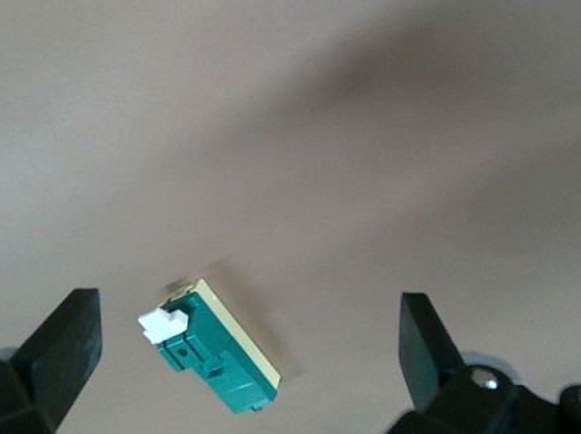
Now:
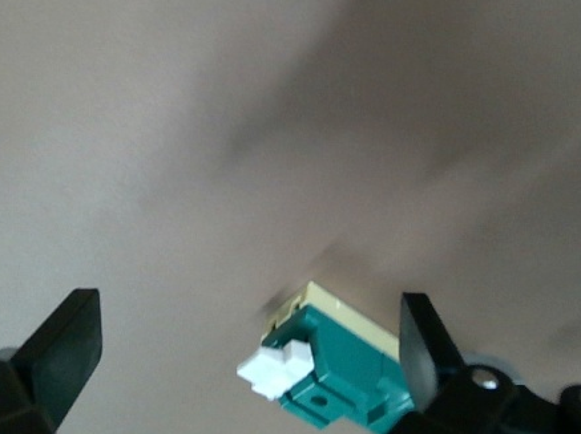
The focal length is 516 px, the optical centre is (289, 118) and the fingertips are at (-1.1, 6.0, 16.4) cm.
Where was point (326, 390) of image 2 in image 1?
[189, 346]
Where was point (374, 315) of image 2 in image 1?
[233, 311]
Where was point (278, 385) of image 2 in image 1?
[161, 335]
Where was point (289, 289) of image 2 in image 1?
[185, 280]
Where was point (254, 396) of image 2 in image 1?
[143, 339]
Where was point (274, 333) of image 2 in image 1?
[168, 304]
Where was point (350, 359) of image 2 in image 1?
[210, 332]
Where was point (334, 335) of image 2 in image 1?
[205, 315]
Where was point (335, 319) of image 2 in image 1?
[209, 306]
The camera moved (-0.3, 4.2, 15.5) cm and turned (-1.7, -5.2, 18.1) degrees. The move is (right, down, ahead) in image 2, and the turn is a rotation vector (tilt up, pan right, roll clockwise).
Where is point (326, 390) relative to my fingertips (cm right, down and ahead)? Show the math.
In image 1: (189, 346)
Lens distortion: small
Without the rotation = (189, 346) rotated by (1.7, 5.2, -18.1) degrees = (309, 339)
Parallax in y = 339 − 390 = -51 px
Pixels from centre = 339 − 118 = 221 px
Depth = (focal length × move down − pixels from centre × move ahead) / parallax = (516 × 4.2 − 221 × 15.5) / (-51) = (2167.2 − 3425.5) / (-51) = -1258.3 / (-51) = 24.7 cm
Right of the camera ≈ 1.8 cm
Down from the camera ≈ 13.2 cm
Offset = (right, down, depth) − fingertips = (1.8, 13.2, 24.7) − (-1.1, 6.0, 16.4) = (2.9, 7.2, 8.3) cm
If I closed now, would that point be between the fingertips? no
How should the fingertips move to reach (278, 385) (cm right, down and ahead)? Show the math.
In image 1: (161, 335)
Lens distortion: small
Without the rotation = (161, 335) rotated by (1.7, 5.2, -18.1) degrees = (279, 336)
Parallax in y = 336 − 385 = -49 px
Pixels from centre = 336 − 118 = 218 px
Depth = (focal length × move down − pixels from centre × move ahead) / parallax = (516 × 4.2 − 218 × 15.5) / (-49) = (2167.2 − 3379) / (-49) = -1211.8 / (-49) = 24.7 cm
Right of the camera = (x − centre x) × depth / focal length = (278 − 289) × 24.7 / 516 = -0.5 cm
Down from the camera = (y − centre y) × depth / focal length = (385 − 118) × 24.7 / 516 = 12.8 cm
Offset = (right, down, depth) − fingertips = (-0.5, 12.8, 24.7) − (-1.1, 6.0, 16.4) = (0.6, 6.8, 8.3) cm
If I closed now, would that point be between the fingertips? no
